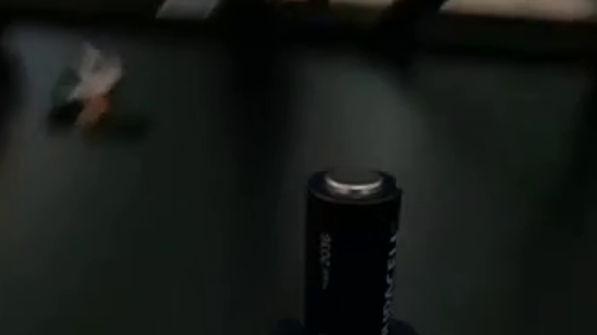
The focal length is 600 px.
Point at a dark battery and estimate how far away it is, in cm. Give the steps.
Pixel: (354, 197)
Opposite edges: (306, 273), (392, 276)
Size in the image = √((392 − 306)² + (276 − 273)²) = 86 px
Physical size ≈ 1.3 cm
Distance = focal length × physical size ÷ size in the image = 600 × 1.3 ÷ 86 = 9.1 cm
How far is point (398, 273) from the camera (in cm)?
35.9
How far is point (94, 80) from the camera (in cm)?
49.9
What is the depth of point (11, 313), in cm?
33.0
